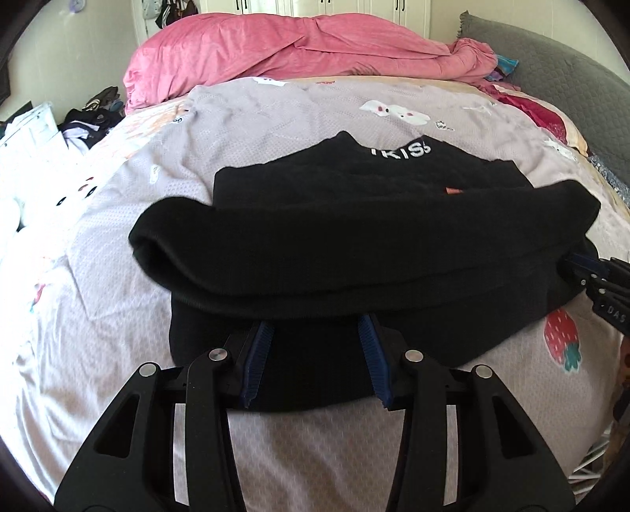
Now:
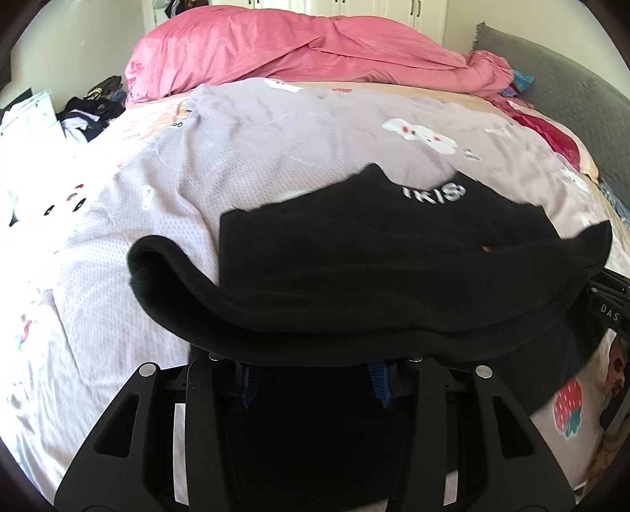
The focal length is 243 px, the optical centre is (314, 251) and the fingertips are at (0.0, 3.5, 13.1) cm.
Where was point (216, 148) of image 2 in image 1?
[212, 133]
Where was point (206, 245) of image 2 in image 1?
[203, 195]
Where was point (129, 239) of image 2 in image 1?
[139, 203]
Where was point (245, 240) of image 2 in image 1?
[234, 185]
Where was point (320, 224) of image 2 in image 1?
[293, 170]
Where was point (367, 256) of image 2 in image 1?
[331, 188]
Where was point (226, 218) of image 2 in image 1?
[220, 174]
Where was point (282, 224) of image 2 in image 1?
[264, 173]
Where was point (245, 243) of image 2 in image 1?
[234, 187]
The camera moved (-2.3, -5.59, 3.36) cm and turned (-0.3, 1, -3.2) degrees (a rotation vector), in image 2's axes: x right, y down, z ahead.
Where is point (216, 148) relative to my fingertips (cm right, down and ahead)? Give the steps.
Match in image 1: (212, 133)
Lens distortion: too large to triangulate
Depth: about 27.5 cm
Right of the camera: about -12.6 cm
Down from the camera: about -13.3 cm
Offset = (right, down, depth) - fingertips = (-12.6, -13.3, 27.5) - (0.0, 3.5, 13.1) = (-12.6, -16.8, 14.4) cm
Between the fingers? no
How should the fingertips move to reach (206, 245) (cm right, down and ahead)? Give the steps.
Match in image 1: (203, 195)
Lens distortion: too large to triangulate
Depth: about 17.9 cm
Right of the camera: about -8.6 cm
Down from the camera: about -0.4 cm
Offset = (right, down, depth) - fingertips = (-8.6, -0.4, 17.9) - (0.0, 3.5, 13.1) = (-8.6, -3.9, 4.8) cm
Between the fingers? no
